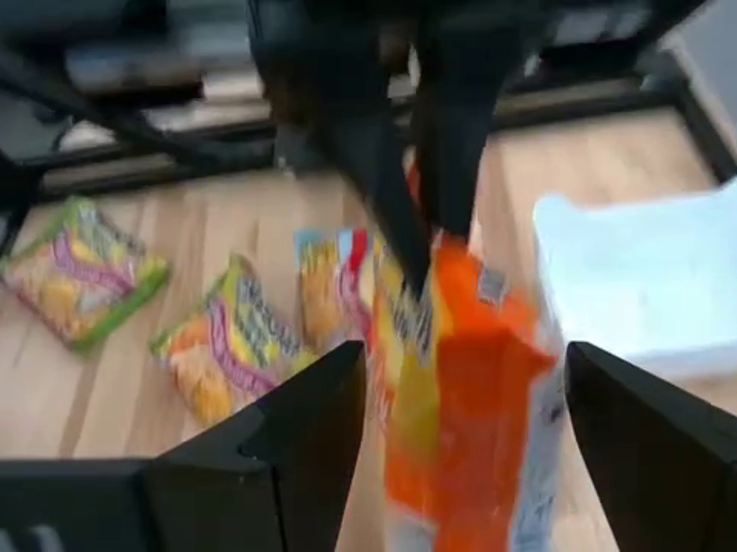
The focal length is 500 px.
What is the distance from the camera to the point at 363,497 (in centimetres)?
35.4

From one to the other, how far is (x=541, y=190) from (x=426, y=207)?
36.8 centimetres

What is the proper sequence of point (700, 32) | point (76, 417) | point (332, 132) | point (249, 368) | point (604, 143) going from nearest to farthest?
point (332, 132), point (249, 368), point (76, 417), point (604, 143), point (700, 32)

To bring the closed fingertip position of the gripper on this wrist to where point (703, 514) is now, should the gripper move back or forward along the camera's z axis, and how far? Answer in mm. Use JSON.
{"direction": "back", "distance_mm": 50}

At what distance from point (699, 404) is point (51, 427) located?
49.4 centimetres

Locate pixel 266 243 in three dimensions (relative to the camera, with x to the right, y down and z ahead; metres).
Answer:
(-0.099, -0.033, 0.505)

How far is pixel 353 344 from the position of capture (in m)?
0.10

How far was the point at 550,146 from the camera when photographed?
0.50 m

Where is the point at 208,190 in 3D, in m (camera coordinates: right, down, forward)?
(-0.174, -0.093, 0.564)

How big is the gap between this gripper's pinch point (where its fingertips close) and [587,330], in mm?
316

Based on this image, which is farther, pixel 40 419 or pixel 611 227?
pixel 40 419

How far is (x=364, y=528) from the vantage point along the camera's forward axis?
34.2cm

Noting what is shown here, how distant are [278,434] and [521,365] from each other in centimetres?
4.8

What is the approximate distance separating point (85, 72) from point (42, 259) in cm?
42.7

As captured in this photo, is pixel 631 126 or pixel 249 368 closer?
pixel 249 368

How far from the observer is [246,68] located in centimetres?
14.3

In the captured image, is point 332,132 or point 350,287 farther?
point 350,287

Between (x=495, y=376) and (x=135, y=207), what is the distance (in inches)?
22.03

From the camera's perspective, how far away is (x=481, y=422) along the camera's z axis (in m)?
0.10

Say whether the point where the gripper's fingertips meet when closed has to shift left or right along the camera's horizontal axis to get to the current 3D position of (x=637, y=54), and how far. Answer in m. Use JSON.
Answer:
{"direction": "right", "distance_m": 0.075}

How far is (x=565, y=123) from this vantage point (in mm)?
518

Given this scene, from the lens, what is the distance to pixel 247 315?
401 millimetres

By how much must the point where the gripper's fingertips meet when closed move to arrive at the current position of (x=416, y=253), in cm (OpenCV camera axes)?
(-0.8, -2.5, 3.1)

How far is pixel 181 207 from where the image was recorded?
557 mm

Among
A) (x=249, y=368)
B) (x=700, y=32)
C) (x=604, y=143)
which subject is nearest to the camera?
(x=249, y=368)

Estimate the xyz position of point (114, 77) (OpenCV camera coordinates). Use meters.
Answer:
(-0.068, -0.053, 0.140)

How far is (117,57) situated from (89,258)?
1.328 ft
